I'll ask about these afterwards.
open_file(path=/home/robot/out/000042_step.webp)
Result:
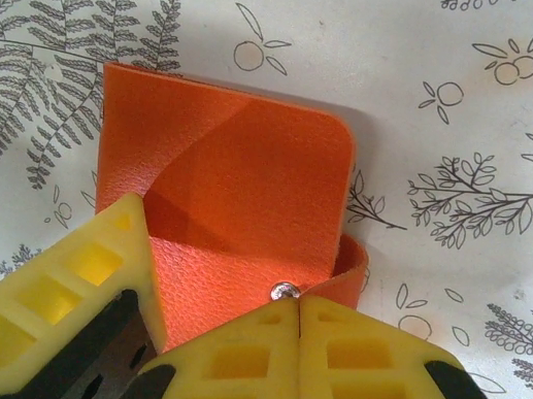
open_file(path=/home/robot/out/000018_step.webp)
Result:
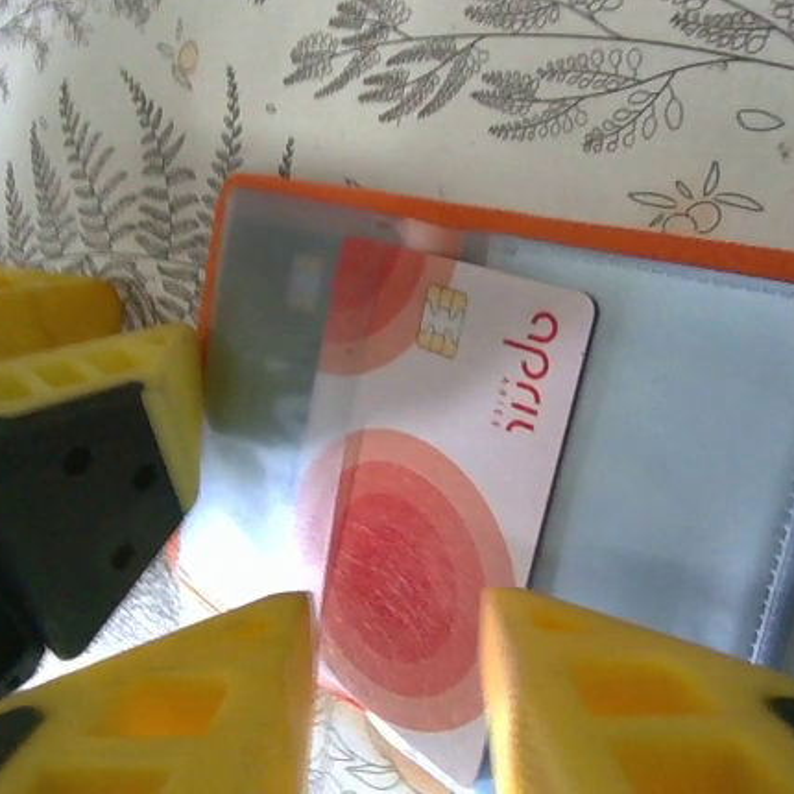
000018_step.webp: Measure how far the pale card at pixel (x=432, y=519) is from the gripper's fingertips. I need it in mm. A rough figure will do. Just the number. 39
